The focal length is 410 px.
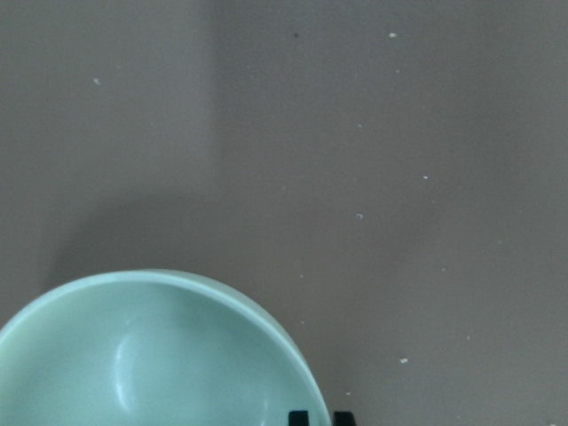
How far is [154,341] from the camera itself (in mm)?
195

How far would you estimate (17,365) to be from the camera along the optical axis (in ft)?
0.568

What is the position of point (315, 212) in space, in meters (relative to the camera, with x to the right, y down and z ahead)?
(0.014, 0.000, 0.190)

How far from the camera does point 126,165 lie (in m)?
0.192

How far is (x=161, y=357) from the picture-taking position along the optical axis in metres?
0.197

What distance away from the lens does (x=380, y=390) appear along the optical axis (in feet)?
0.642

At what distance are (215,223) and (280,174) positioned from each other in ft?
0.126

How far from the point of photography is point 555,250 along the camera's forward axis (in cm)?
18.5

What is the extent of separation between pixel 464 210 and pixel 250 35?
0.408 ft

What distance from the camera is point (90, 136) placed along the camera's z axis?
19.2 cm

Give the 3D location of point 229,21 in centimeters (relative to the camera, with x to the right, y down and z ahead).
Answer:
(-2.5, -8.5, 18.4)

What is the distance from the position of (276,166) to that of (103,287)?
0.094 meters

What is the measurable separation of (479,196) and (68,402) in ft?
0.687

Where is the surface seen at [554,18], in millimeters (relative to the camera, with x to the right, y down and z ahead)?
(116, -84, 176)

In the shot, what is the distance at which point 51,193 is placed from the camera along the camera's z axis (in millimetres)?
195

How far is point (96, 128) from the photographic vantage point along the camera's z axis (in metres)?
0.191

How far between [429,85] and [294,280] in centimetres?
10.7
